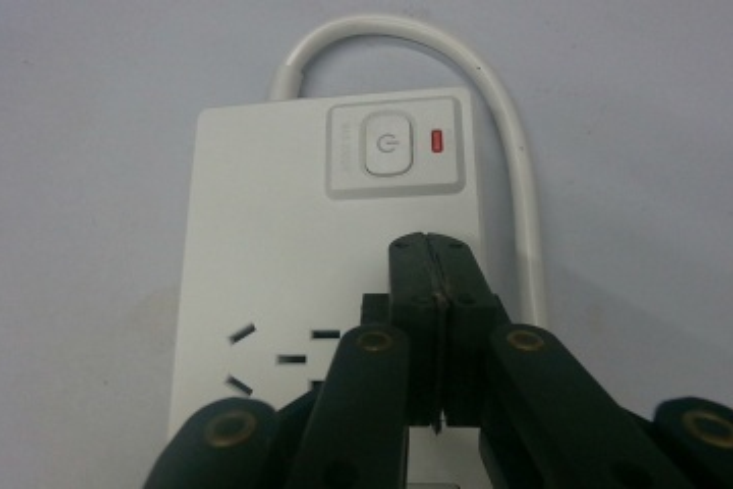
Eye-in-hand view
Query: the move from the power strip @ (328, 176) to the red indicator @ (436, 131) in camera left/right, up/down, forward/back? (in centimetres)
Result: 3.0 centimetres to the right, 1.2 centimetres up, 0.3 centimetres back
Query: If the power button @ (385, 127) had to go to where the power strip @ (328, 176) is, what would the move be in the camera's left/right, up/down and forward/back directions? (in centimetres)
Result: 1.6 centimetres to the left, 1.4 centimetres down, 0.0 centimetres forward
